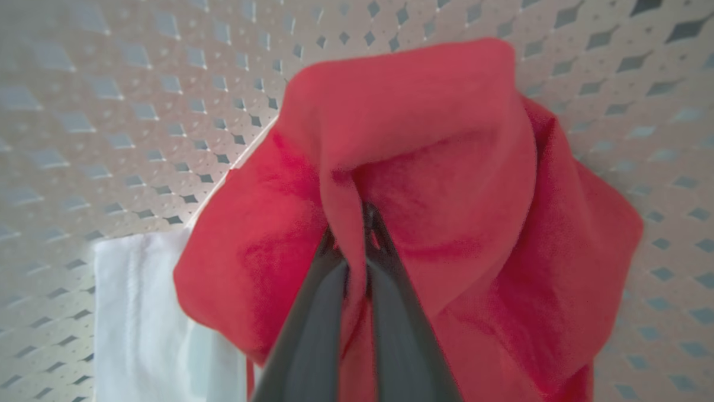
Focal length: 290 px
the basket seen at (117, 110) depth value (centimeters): 7.7
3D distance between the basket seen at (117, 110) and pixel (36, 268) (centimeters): 5.5
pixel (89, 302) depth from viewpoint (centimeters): 10.5
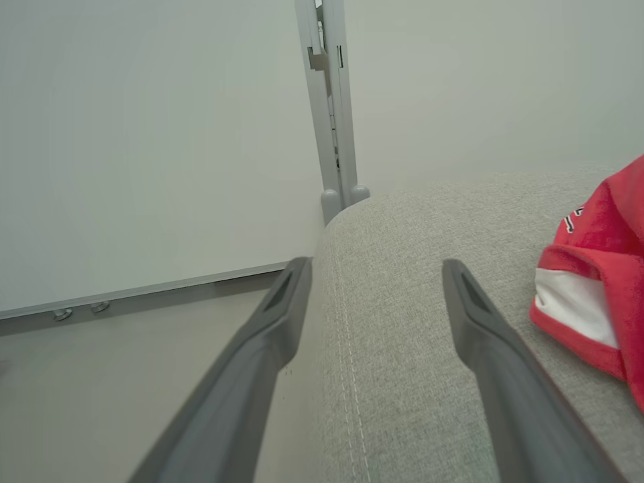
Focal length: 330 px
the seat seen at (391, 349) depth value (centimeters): 18.7
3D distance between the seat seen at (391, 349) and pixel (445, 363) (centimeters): 3.3
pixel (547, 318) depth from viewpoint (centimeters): 14.3
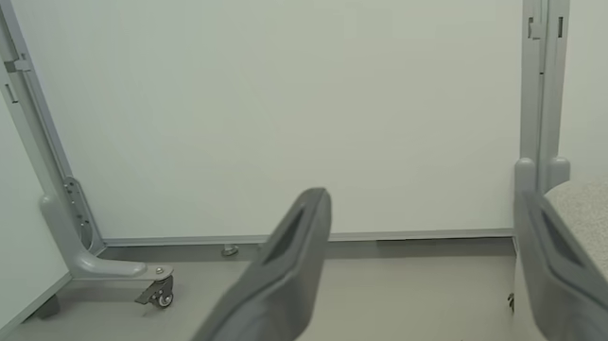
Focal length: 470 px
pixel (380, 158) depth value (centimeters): 91.4
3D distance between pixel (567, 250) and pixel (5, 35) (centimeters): 110.4
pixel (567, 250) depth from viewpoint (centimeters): 8.1
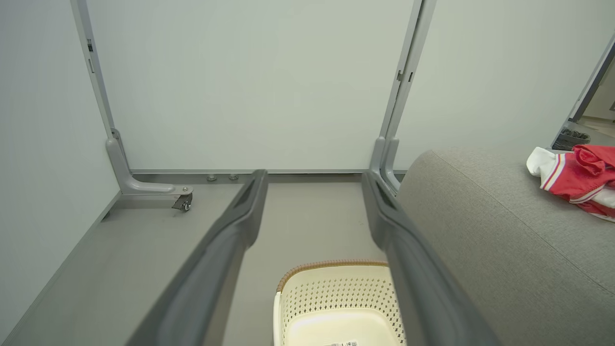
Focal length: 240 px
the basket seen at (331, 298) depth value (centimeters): 54.0
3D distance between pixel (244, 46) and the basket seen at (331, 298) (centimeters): 73.6
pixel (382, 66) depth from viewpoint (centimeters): 83.1
